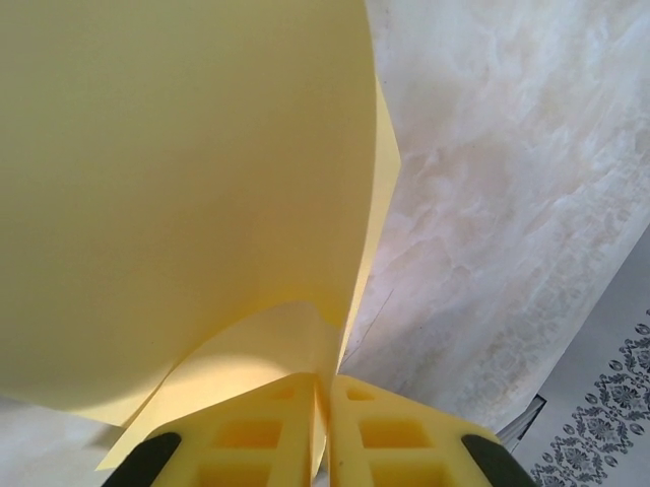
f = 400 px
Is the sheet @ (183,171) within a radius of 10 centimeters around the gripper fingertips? yes
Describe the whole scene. A yellow gripper with dark-tipped fingers is at the bottom of the view, with curved yellow sheets between and above its fingers. Behind them is a pale, marbled surface with white and pinkish tones. At the right there is a light grey area with a dark floral pattern.
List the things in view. Yellow sheets, yellow gripper fingers, pale marbled surface, grey area with dark floral pattern
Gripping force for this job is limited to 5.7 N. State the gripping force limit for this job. The gripping force limit is 5.7 N.
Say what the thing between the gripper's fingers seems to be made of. Paper or thin card
